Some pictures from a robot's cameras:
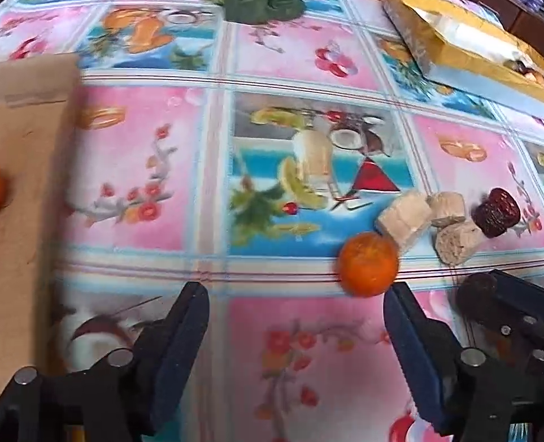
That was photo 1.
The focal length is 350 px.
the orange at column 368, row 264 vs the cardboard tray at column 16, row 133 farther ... the cardboard tray
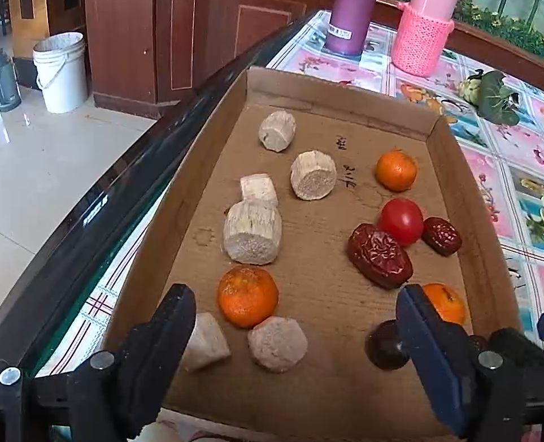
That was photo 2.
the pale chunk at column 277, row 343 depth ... 6.0 inches
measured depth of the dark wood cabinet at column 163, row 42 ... 51.9 inches
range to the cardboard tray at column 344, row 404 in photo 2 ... 6.1 inches
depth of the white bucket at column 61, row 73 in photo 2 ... 55.1 inches
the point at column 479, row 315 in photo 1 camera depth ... 6.1 inches
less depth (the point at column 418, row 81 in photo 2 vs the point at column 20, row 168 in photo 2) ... the point at column 418, row 81 in photo 2
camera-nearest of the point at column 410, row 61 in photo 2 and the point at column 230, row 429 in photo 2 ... the point at column 230, row 429 in photo 2
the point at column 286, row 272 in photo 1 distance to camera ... 6.9 inches
